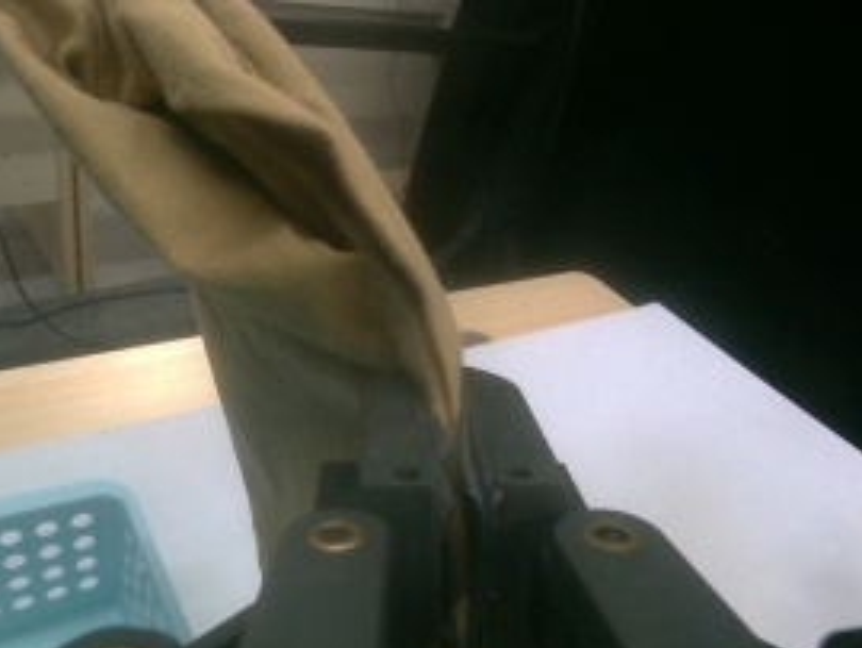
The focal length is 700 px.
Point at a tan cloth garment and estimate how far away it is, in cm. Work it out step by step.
Pixel: (189, 113)
Edges: (165, 257), (363, 153)
Apparent size = √((363 - 165)² + (257 - 153)²) = 224 px
Real size ≈ 3.2 cm
Depth = focal length · real size / apparent size = 700 · 3.2 / 224 = 10.0 cm
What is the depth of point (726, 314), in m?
1.153
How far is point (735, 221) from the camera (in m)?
1.128
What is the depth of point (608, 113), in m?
1.365
